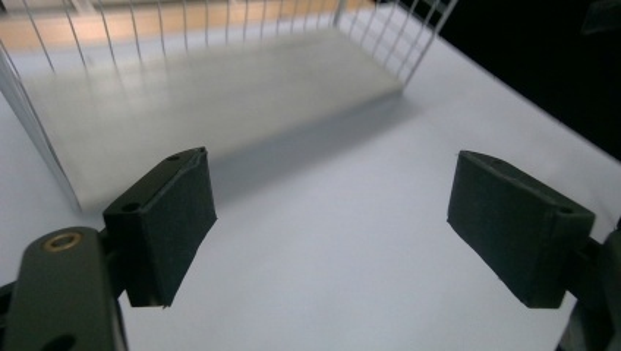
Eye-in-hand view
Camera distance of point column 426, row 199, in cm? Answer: The camera is 33.2 cm from point column 426, row 199.
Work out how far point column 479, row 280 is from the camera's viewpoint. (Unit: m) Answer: Approximately 0.286 m.
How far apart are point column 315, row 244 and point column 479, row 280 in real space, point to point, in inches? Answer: roughly 6.1 in
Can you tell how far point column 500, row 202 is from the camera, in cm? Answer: 8.6 cm or so.
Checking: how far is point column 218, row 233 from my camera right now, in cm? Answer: It's about 24.9 cm away.
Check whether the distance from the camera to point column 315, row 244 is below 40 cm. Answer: yes
